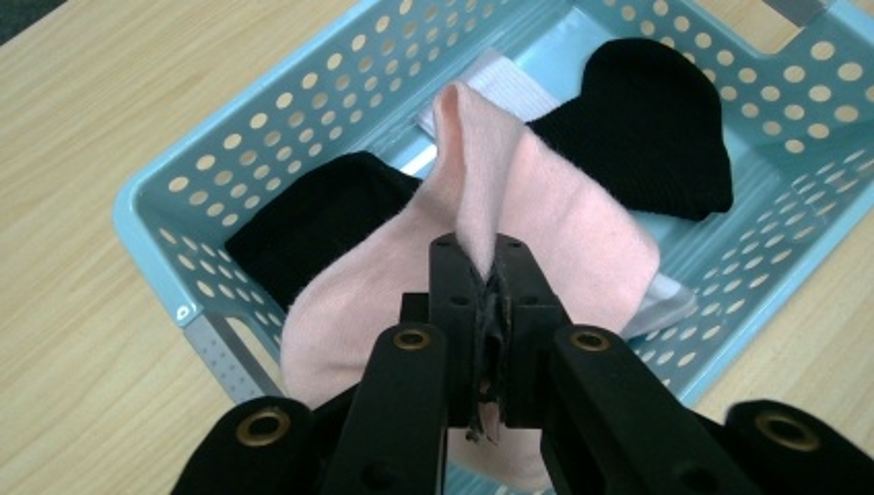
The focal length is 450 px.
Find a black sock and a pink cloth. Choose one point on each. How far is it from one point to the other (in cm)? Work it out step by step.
Black sock: at (635, 130), depth ≈ 24.8 cm
Pink cloth: at (468, 203), depth ≈ 10.8 cm
Offset in the image plane ≈ 11.6 cm
Depth offset = 24.8 - 10.8 = 14.0 cm
Total distance = √(offset in the image plane² + depth offset²) = √(11.6² + 14.0²) = 18.2 cm
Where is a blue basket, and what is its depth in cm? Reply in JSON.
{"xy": [332, 106], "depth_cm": 23.4}
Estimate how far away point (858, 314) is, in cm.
24.7
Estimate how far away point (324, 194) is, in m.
0.255
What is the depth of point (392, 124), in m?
0.272
